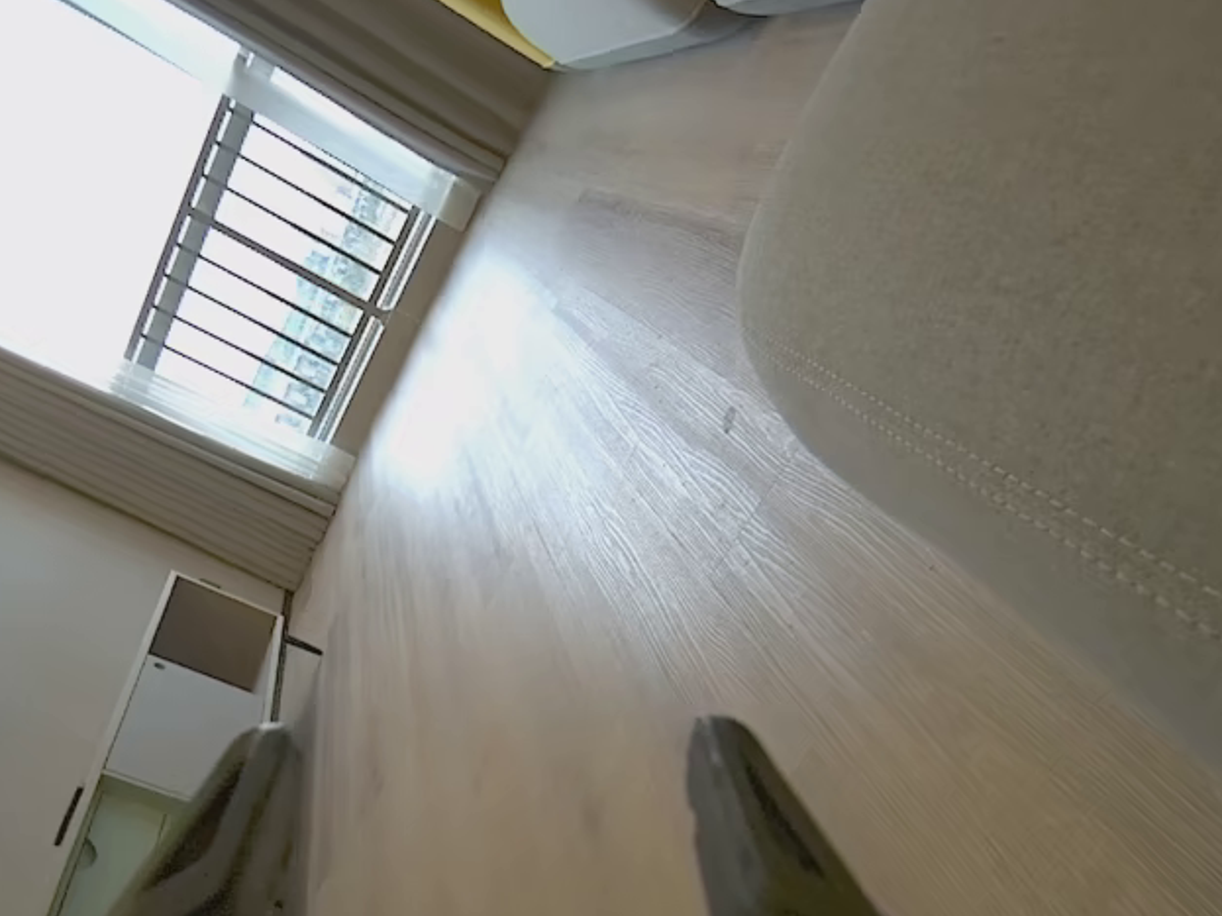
Test: the railing @ column 297, row 238 width greater than 0.4 m?
yes
How far is the railing @ column 297, row 238 from where the picture was taken in metres? Number only.
3.68
